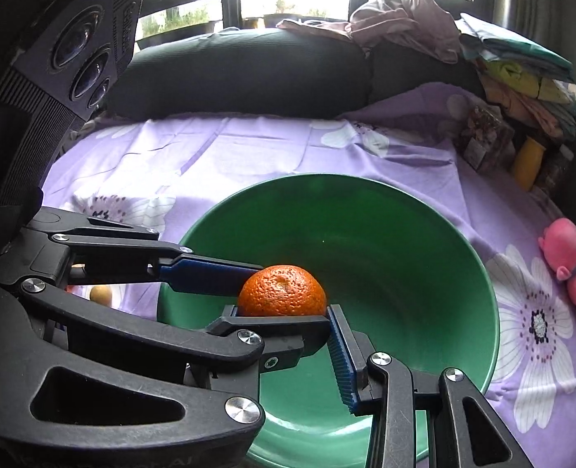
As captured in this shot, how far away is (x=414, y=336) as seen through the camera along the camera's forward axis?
6.72 inches

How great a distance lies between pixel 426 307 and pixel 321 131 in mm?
357

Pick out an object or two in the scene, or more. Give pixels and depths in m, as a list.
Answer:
- small tan fruit [100,293]: 0.187 m
- bowl [428,226]: 0.176 m

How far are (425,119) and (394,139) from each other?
125mm

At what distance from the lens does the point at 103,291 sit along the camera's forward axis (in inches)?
7.43

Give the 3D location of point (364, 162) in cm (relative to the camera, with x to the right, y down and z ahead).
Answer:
(10.3, -9.6, 32.3)

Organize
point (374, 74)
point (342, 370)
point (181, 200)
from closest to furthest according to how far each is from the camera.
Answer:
point (342, 370), point (181, 200), point (374, 74)

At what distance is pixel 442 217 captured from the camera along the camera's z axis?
16.5 centimetres

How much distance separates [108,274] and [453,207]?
0.36m

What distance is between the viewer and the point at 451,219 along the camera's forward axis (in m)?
0.25

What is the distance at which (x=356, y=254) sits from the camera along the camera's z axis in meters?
0.22

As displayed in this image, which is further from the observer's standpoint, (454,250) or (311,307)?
(454,250)

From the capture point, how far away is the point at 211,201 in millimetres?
253

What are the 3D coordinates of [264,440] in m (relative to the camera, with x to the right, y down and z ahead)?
(-0.012, 0.112, 0.105)

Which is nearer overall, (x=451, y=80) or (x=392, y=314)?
(x=392, y=314)

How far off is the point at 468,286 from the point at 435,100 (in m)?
0.44

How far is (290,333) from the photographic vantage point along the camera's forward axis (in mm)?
81

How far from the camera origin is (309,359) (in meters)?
0.17
